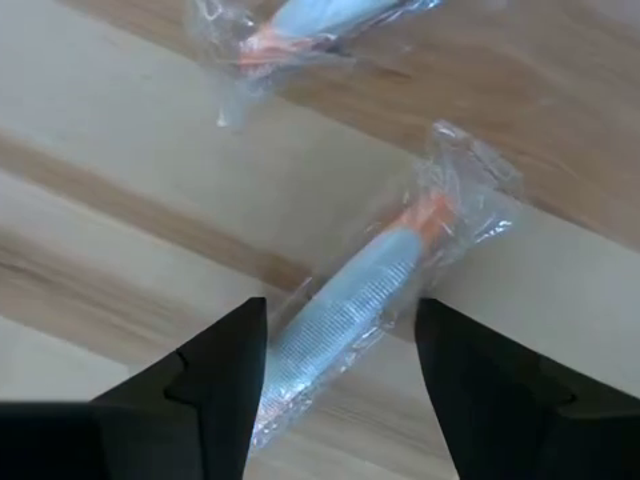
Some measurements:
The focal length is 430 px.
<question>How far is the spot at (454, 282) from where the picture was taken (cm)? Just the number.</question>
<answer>10</answer>
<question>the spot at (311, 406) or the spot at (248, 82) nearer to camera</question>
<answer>spot at (248, 82)</answer>
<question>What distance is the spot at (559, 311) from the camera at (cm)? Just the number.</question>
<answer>10</answer>
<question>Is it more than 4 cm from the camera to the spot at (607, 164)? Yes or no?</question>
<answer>yes</answer>
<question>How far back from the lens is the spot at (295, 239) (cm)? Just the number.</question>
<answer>9</answer>
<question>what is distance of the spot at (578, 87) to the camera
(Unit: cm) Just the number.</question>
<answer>8</answer>
